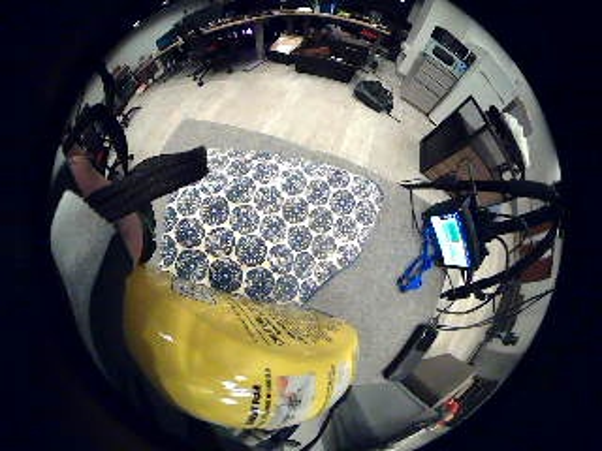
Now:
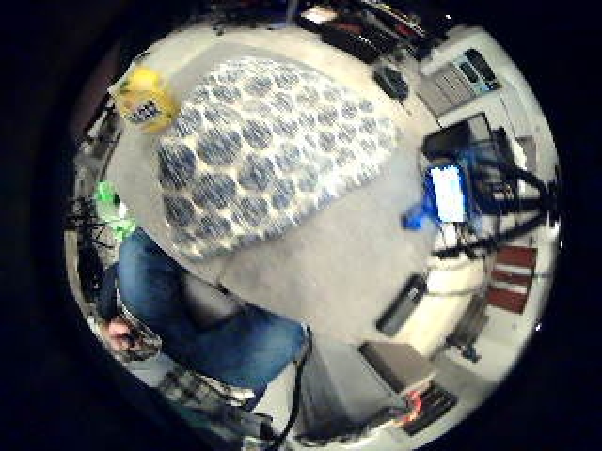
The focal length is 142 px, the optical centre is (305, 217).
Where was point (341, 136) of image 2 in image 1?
[315, 225]
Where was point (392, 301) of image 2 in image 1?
[398, 352]
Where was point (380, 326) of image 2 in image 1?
[387, 375]
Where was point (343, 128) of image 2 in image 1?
[316, 216]
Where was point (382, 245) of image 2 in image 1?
[379, 313]
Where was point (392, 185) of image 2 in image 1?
[383, 252]
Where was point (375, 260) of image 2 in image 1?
[372, 328]
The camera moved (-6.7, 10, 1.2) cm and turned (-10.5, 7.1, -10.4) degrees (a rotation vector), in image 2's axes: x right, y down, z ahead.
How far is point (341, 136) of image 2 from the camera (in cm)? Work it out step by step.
Match in image 1: (315, 225)
Lens distortion: too large to triangulate
Depth ≈ 19.7 cm
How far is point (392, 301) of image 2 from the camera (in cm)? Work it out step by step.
Match in image 1: (398, 352)
Lens distortion: too large to triangulate
Depth ≈ 24.3 cm
